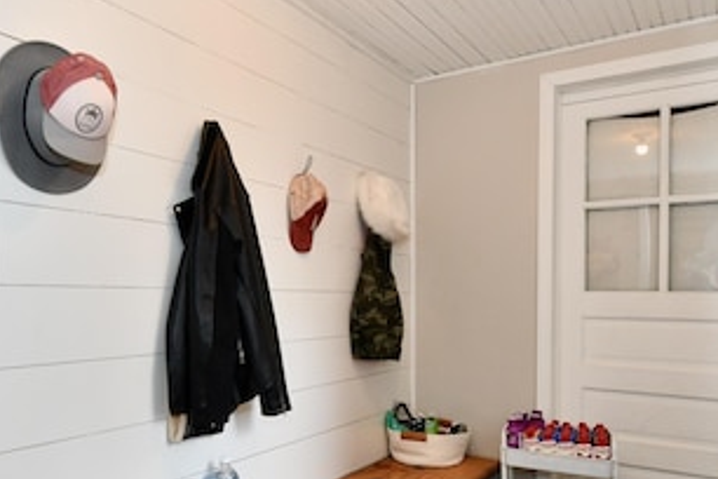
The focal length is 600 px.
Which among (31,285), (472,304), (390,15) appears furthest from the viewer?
(472,304)

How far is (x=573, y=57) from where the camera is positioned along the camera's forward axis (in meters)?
2.87

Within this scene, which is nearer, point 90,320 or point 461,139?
point 90,320

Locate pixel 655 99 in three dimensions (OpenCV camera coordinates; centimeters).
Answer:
(121, -56, 280)

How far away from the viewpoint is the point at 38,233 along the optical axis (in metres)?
1.32

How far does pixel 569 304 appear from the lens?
2824 millimetres

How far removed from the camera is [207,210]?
5.58ft

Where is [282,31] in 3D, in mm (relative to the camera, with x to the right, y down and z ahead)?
(-294, -731, 2222)

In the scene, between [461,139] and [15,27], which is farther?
[461,139]

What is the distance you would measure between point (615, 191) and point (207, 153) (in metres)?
1.90

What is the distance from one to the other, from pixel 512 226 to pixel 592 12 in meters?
0.89

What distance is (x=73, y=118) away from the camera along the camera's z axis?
127 centimetres

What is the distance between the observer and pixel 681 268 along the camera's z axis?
8.81 feet

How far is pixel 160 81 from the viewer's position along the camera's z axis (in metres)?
1.68

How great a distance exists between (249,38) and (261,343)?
1026mm

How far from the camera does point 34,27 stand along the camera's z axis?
53.9 inches

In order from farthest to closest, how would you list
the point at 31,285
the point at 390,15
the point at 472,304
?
the point at 472,304 → the point at 390,15 → the point at 31,285

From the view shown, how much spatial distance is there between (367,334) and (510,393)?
77 cm

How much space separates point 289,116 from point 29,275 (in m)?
1.19

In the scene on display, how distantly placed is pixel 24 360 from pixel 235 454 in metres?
0.80

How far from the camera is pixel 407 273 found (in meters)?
3.05

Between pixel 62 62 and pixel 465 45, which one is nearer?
pixel 62 62

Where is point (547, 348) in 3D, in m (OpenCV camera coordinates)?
(0.82, 0.51, 2.77)
